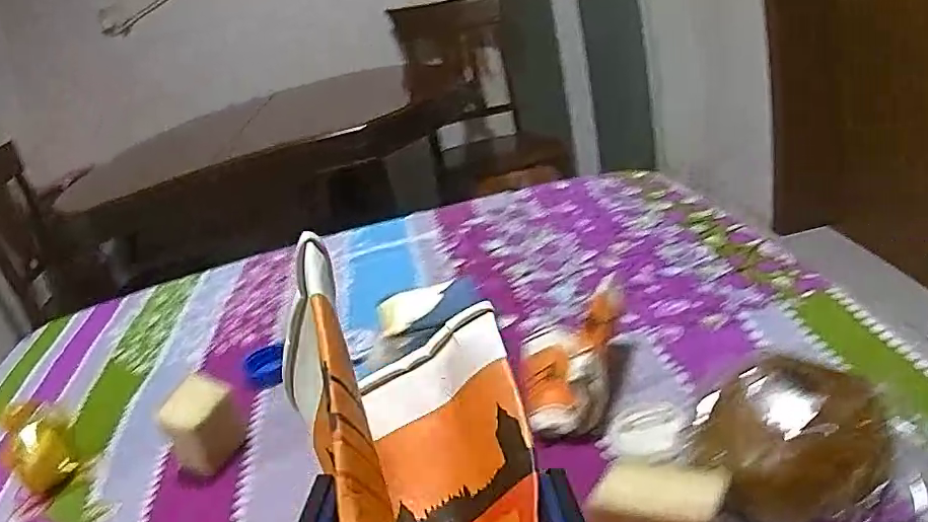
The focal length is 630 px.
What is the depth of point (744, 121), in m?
2.02
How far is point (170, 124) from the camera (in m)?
2.09
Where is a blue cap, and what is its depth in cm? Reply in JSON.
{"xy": [265, 366], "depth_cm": 42.4}
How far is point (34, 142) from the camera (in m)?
2.01
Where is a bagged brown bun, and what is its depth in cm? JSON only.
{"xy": [800, 440], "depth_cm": 21.6}
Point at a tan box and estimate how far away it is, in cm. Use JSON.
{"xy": [203, 417], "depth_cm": 32.7}
